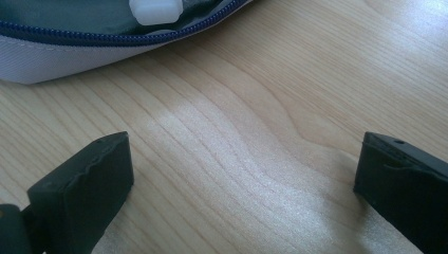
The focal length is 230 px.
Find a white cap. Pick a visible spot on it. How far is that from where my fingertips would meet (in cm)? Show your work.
Where the fingertips would meet: pixel (241, 140), depth ≈ 11.2 cm
White cap: pixel (155, 11), depth ≈ 10.7 cm
Forward = object depth - fingertip depth = 10.7 - 11.2 = -0.5 cm
Right of the fingertips ≈ -4.1 cm
Down from the fingertips ≈ -6.1 cm
Total distance = √(forward² + right² + down²) = √((-0.5)² + (-4.1)² + (-6.1)²) = 7.4 cm
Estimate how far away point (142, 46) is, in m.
0.10
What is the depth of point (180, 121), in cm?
10.8
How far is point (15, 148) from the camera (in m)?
0.10
